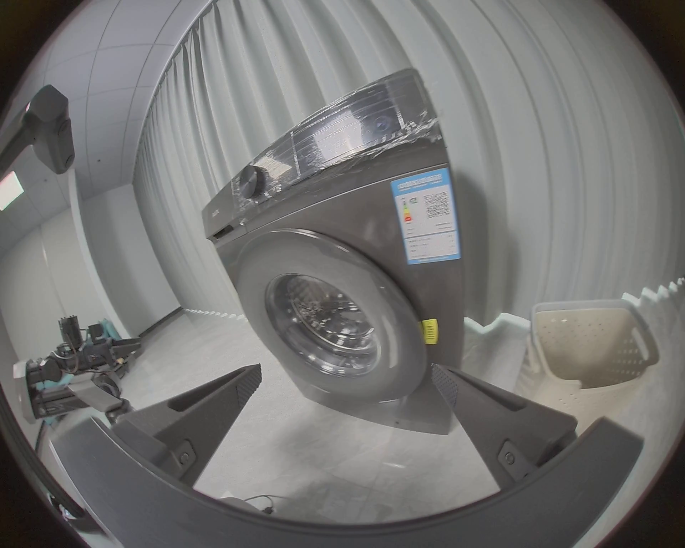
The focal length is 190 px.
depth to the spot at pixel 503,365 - 54.3 centimeters
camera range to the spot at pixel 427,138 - 15.9 centimeters
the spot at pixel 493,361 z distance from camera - 58.0 centimeters
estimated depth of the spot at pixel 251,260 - 40.6 centimeters
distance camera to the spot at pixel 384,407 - 46.0 centimeters
